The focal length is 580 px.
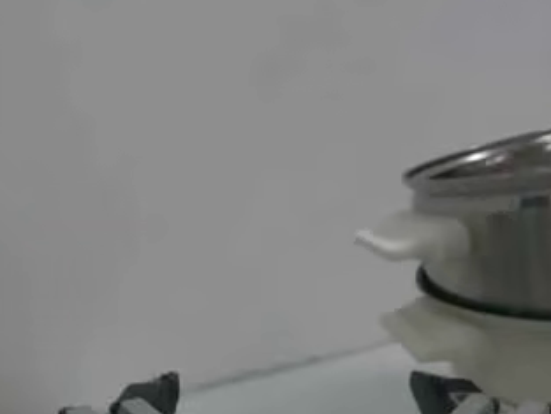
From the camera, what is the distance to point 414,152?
68.5cm

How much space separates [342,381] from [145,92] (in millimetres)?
383

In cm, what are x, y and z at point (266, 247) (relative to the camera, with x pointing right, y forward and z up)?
(-1.1, 68.1, -4.8)

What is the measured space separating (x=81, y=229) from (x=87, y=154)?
8.6 cm

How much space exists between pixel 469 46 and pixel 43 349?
1.992 feet

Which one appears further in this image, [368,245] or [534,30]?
[534,30]

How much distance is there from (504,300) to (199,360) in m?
0.47

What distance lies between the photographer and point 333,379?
62.3 centimetres

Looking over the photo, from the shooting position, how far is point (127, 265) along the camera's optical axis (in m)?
0.67

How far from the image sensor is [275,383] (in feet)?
2.12

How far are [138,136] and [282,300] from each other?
25.2cm

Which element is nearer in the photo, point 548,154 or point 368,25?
point 548,154

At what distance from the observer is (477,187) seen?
296mm

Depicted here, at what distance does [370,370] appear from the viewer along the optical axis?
62.1cm

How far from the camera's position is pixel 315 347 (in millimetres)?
695

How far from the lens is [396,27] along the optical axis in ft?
2.20

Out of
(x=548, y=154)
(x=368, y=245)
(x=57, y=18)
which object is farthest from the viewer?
(x=57, y=18)

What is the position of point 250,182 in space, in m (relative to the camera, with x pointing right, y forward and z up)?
(-0.029, 0.673, 0.027)

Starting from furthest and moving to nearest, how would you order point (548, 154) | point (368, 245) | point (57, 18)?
1. point (57, 18)
2. point (548, 154)
3. point (368, 245)

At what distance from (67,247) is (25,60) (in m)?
0.21

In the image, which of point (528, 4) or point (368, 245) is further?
point (528, 4)

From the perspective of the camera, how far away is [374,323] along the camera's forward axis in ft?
2.29

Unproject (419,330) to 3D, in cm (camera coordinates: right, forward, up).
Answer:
(8.2, 33.0, -7.1)
